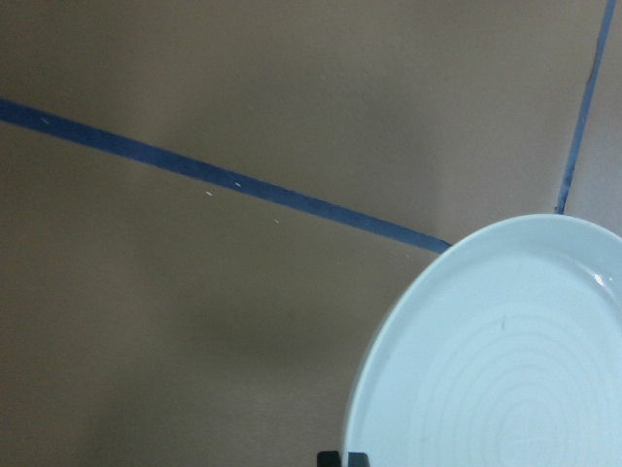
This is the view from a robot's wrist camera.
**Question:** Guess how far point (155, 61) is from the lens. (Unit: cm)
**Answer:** Around 22.6cm

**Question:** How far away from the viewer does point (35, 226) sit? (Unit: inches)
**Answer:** Around 8.3in

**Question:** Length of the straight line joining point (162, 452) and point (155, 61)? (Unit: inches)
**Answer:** Around 8.1in

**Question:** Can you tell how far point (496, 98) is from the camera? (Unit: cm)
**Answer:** Around 31.7cm

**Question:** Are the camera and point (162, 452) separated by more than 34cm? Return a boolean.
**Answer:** False

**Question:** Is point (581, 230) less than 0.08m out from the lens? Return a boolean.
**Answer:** False

